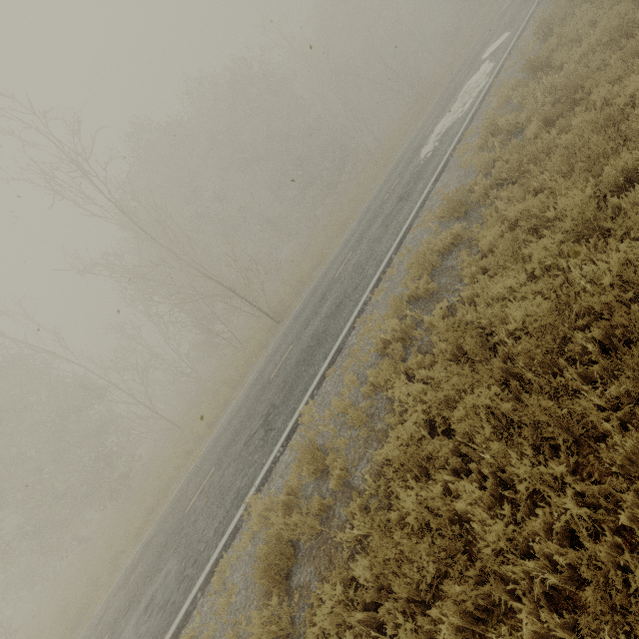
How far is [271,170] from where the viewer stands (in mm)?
33219

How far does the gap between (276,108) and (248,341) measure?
2420cm

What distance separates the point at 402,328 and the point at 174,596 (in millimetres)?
8163

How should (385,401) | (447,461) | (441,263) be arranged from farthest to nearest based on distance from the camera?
1. (441,263)
2. (385,401)
3. (447,461)

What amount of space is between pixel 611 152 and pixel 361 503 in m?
6.75

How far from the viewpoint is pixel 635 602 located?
91.7 inches

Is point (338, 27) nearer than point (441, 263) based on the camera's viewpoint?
No

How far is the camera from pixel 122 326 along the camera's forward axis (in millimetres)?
24547

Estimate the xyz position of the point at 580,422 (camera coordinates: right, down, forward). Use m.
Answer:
(2.58, 1.02, 3.16)

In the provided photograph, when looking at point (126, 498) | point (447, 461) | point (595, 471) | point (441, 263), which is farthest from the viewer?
point (126, 498)

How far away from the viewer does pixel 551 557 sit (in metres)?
2.80

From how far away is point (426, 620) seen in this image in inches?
127

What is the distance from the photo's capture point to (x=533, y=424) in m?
3.62

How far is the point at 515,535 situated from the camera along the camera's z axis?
2.93m

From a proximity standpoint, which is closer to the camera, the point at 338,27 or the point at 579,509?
the point at 579,509

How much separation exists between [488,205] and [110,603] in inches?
666

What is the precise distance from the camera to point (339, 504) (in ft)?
17.4

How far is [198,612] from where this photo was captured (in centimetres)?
643

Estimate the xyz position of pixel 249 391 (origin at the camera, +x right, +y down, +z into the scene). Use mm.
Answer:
(-2974, 3059, 13500)

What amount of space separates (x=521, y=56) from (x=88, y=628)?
26690mm

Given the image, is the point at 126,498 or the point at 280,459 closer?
the point at 280,459

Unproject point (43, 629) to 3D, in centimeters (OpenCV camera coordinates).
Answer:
(-1468, 1648, 1698)
